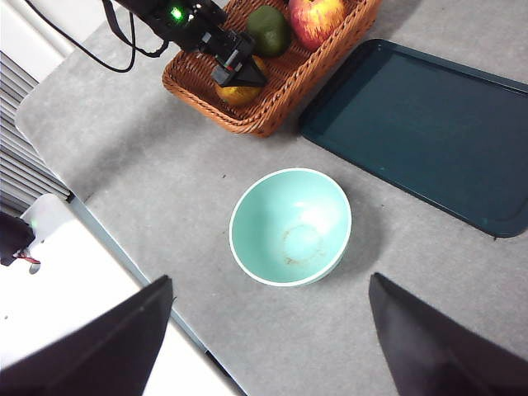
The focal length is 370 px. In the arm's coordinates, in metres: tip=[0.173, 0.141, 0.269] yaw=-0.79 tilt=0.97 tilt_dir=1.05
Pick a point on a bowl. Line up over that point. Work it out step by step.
Bowl: pixel (291, 227)
Spot straight below the gripper: (370, 372)
Offset right in the image ≈ -0.065 m
Offset up in the image ≈ 0.145 m
Image right, in the arm's axes = (cos(yaw), sin(yaw)) = (cos(-0.79), sin(-0.79)) = (0.704, -0.710)
Image up, in the arm's axes = (-sin(yaw), cos(yaw)) = (0.710, 0.704)
Move = offset right × image right + offset up × image up = -0.065 × (0.704, -0.710) + 0.145 × (0.710, 0.704) = (0.057, 0.148) m
Goal = tip + move = (0.173, 0.141) + (0.057, 0.148) = (0.230, 0.289) m
Length of the move = √(0.057² + 0.148²) = 0.159 m
Lined up to begin with (within 0.02 m)? 0.159 ≥ 0.02, so no
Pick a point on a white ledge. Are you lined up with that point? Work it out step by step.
White ledge: pixel (74, 289)
Spot straight below the gripper: (370, 372)
Offset right in the image ≈ -0.348 m
Offset up in the image ≈ 0.101 m
Image right, in the arm's axes = (cos(yaw), sin(yaw)) = (cos(-0.79), sin(-0.79)) = (0.704, -0.710)
Image up, in the arm's axes = (-sin(yaw), cos(yaw)) = (0.710, 0.704)
Move = offset right × image right + offset up × image up = -0.348 × (0.704, -0.710) + 0.101 × (0.710, 0.704) = (-0.173, 0.318) m
Goal = tip + move = (0.173, 0.141) + (-0.173, 0.318) = (0.000, 0.459) m
Length of the move = √((-0.173)² + 0.318²) = 0.362 m
Lined up (within 0.02 m)? 0.362 ≥ 0.02, so no
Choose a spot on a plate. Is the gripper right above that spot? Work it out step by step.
Plate: pixel (421, 124)
Spot straight below the gripper: (370, 372)
Offset right in the image ≈ 0.086 m
Offset up in the image ≈ 0.243 m
Image right, in the arm's axes = (cos(yaw), sin(yaw)) = (cos(-0.79), sin(-0.79)) = (0.704, -0.710)
Image up, in the arm's axes = (-sin(yaw), cos(yaw)) = (0.710, 0.704)
Move = offset right × image right + offset up × image up = 0.086 × (0.704, -0.710) + 0.243 × (0.710, 0.704) = (0.233, 0.110) m
Goal = tip + move = (0.173, 0.141) + (0.233, 0.110) = (0.406, 0.251) m
Length of the move = √(0.233² + 0.110²) = 0.258 m
Lined up (within 0.02 m)? 0.258 ≥ 0.02, so no
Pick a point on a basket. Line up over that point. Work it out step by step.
Basket: pixel (272, 66)
Spot straight below the gripper: (370, 372)
Offset right in the image ≈ -0.080 m
Offset up in the image ≈ 0.384 m
Image right, in the arm's axes = (cos(yaw), sin(yaw)) = (cos(-0.79), sin(-0.79)) = (0.704, -0.710)
Image up, in the arm's axes = (-sin(yaw), cos(yaw)) = (0.710, 0.704)
Move = offset right × image right + offset up × image up = -0.080 × (0.704, -0.710) + 0.384 × (0.710, 0.704) = (0.216, 0.327) m
Goal = tip + move = (0.173, 0.141) + (0.216, 0.327) = (0.389, 0.468) m
Length of the move = √(0.216² + 0.327²) = 0.392 m
Lined up to begin with (within 0.02 m)? 0.392 ≥ 0.02, so no
